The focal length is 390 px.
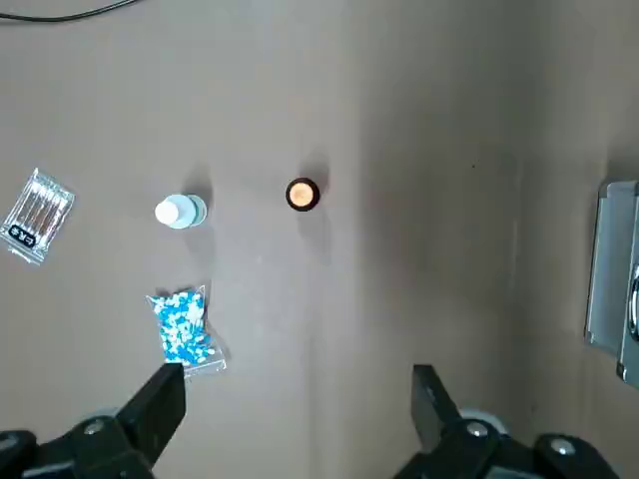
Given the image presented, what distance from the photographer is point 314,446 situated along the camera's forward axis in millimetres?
618

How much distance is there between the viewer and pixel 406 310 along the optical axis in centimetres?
59.4

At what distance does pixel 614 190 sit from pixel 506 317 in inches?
9.27

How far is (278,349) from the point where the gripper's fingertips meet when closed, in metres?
0.463

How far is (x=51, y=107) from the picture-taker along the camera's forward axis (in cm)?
56.1

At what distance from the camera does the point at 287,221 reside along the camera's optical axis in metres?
0.579

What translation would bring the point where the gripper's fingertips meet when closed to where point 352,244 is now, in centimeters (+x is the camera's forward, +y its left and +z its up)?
(42.7, -5.6, 5.1)

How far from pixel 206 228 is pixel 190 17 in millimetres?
301

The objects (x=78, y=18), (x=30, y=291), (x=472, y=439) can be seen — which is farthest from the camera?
(x=30, y=291)

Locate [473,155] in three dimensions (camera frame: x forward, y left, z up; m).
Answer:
(0.568, -0.224, 0.132)

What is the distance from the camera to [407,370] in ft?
1.983

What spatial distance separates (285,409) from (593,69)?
0.686m

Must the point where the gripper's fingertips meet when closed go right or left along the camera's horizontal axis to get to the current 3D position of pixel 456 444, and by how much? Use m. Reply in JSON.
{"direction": "right", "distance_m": 0.040}

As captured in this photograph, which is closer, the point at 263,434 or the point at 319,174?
the point at 319,174

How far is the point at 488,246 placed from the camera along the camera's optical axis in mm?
583

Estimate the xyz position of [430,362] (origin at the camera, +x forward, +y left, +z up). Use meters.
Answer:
(0.603, -0.171, -0.184)

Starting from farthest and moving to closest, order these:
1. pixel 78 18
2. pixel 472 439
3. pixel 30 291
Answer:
pixel 30 291
pixel 78 18
pixel 472 439

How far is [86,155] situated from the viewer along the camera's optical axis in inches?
22.37

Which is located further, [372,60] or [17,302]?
[17,302]

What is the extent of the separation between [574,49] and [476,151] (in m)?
0.197

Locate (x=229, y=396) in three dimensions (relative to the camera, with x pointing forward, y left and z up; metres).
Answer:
(0.609, 0.145, -0.240)

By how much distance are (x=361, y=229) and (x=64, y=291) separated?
0.466 m

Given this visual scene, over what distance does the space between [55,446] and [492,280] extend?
0.591 meters

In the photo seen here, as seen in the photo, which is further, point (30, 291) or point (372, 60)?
point (30, 291)

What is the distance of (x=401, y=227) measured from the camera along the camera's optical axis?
580 mm

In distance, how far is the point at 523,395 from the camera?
1.997 feet

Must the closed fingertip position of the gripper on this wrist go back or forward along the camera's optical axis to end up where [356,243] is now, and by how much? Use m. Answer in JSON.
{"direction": "forward", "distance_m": 0.427}
